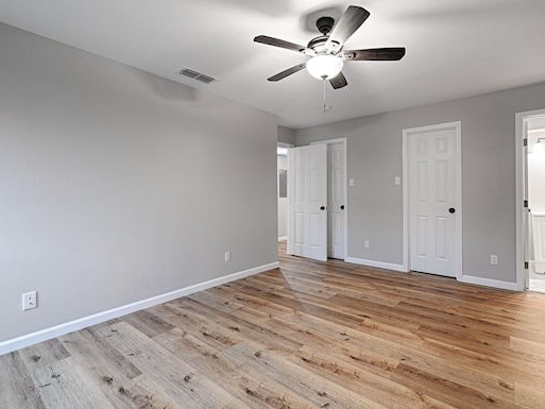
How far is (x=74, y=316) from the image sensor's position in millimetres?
2514

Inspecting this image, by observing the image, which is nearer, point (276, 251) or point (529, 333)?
point (529, 333)

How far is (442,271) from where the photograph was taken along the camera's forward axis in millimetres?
4070

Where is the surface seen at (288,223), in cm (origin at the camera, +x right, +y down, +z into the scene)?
(32, 37, 559)

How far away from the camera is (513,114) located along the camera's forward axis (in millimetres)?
3382

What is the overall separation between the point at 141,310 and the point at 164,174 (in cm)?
145

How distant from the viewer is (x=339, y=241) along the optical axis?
516cm

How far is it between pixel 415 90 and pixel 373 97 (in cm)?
51

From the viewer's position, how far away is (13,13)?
200 centimetres

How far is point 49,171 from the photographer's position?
2354 mm

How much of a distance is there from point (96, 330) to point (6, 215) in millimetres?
1193

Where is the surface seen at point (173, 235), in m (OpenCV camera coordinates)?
(-1.14, 0.35, 3.23)

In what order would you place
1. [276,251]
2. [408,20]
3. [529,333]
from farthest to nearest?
1. [276,251]
2. [529,333]
3. [408,20]

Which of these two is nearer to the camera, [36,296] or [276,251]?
[36,296]

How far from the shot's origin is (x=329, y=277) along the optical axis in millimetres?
4048

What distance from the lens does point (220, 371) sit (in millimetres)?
1941

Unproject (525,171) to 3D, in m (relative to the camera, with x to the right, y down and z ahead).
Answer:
(3.11, -0.41, 3.39)

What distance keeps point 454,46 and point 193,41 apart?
2247 millimetres

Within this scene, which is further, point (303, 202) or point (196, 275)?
point (303, 202)

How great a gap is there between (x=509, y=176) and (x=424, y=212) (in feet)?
3.63

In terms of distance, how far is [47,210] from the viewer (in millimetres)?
2348

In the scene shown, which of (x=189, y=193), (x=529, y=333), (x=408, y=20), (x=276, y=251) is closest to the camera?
(x=408, y=20)

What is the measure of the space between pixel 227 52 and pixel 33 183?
197 centimetres
